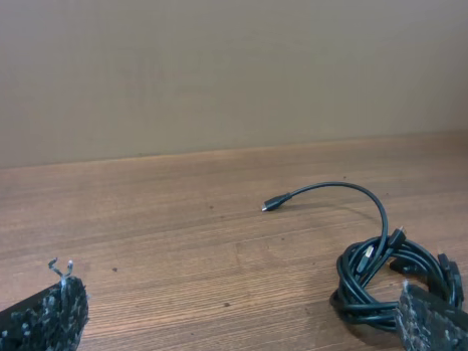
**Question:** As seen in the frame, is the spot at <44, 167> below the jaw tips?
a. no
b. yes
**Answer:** a

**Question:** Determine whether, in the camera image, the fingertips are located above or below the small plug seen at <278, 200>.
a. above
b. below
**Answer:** b

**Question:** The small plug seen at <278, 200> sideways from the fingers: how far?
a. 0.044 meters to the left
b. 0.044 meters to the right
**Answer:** b

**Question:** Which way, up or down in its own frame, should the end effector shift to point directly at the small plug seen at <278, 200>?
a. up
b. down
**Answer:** b

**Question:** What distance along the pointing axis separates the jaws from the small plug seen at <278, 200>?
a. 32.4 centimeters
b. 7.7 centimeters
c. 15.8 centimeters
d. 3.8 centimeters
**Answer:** a

